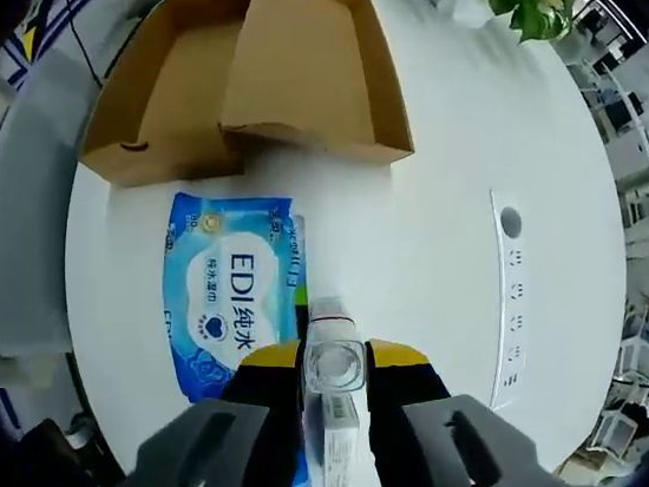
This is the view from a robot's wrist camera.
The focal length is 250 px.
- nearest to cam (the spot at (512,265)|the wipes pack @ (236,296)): wipes pack @ (236,296)
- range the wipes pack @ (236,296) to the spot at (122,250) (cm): 17
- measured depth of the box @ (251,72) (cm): 16
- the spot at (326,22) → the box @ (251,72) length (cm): 16
